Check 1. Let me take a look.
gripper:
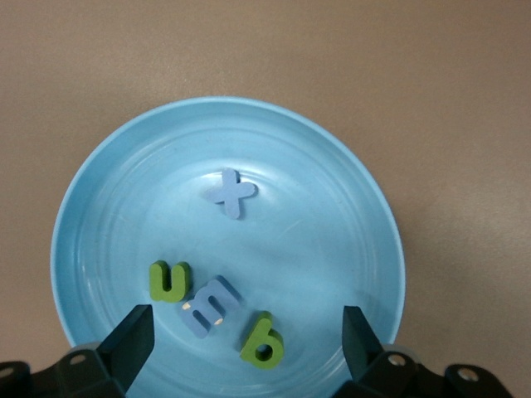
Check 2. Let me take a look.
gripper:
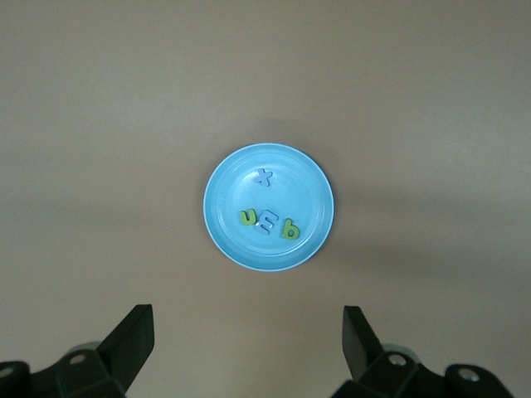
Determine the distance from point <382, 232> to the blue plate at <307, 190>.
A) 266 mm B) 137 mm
B)
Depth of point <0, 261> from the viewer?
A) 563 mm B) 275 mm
A)
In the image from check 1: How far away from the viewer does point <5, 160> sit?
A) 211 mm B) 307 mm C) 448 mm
A)
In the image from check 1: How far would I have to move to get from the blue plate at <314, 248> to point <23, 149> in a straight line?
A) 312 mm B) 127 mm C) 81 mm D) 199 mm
D)
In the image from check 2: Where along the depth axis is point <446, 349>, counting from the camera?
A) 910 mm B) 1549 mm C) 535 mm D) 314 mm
C)
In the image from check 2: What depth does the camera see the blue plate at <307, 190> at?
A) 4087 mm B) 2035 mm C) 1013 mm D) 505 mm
D)
